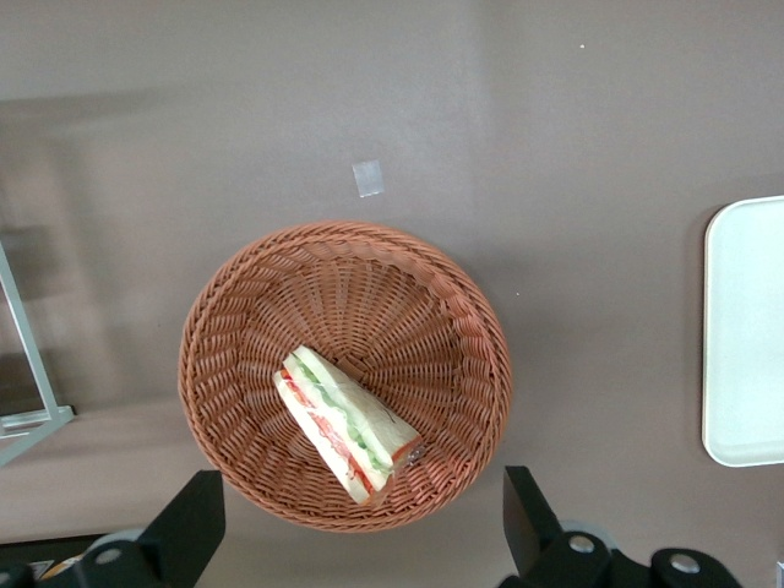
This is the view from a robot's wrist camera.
**Question:** How close are the fingertips to the basket at [245, 355], distance-wise (m)? No need to be exact. Format: JSON
**Answer:** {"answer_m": 0.33}

